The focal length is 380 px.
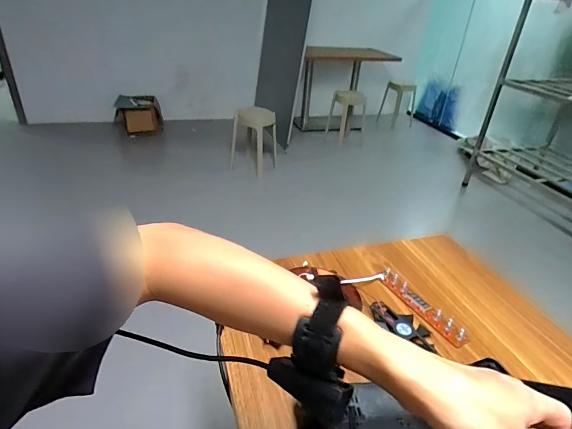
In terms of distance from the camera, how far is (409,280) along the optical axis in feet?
2.49

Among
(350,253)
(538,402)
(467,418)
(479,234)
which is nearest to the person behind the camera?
(467,418)

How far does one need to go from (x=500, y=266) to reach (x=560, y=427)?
2081mm

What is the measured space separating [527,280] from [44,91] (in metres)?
2.29

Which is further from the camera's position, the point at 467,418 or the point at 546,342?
the point at 546,342

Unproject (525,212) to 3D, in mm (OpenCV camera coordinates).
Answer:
(1383, -10, 2172)

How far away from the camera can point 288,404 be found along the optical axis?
51.7cm

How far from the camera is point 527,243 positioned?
207.0cm

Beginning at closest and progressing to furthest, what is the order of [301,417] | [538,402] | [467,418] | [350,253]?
[467,418] < [538,402] < [301,417] < [350,253]

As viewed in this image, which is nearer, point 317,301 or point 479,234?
point 317,301

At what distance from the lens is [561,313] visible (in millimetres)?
1902

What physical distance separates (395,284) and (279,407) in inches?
14.14

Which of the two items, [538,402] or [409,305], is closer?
[538,402]

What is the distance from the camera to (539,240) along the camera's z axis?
6.780ft

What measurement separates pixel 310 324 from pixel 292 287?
0.103 ft

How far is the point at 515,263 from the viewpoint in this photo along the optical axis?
2.08m

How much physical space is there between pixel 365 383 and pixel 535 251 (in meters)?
1.97

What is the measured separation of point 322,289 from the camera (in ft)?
0.96

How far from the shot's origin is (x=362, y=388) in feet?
1.72

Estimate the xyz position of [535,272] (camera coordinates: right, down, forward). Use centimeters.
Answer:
(134.7, 31.1, 202.4)

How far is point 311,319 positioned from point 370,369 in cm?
5.6

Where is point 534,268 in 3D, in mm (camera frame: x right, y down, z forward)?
(1344, 294, 2030)

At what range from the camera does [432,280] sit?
75.8 centimetres
